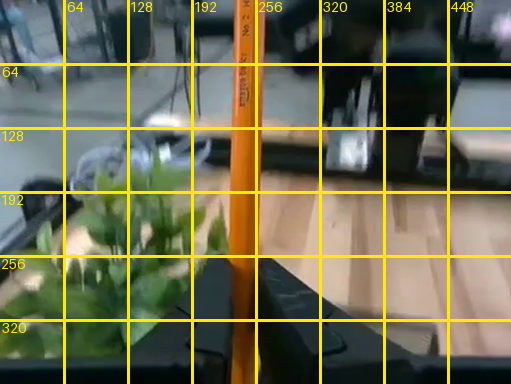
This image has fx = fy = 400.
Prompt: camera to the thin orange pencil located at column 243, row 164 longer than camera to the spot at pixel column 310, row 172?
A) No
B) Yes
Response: A

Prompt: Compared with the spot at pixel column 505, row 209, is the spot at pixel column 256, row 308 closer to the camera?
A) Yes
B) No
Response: A

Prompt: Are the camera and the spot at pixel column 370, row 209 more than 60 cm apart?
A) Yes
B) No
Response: B

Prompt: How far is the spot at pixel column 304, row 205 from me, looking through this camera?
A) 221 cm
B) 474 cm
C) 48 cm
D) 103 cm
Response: C

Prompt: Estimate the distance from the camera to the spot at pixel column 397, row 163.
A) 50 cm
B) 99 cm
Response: A

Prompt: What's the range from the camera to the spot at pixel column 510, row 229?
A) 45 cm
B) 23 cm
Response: A

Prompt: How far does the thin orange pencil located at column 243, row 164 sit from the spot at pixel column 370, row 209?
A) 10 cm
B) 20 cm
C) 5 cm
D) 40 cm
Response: D

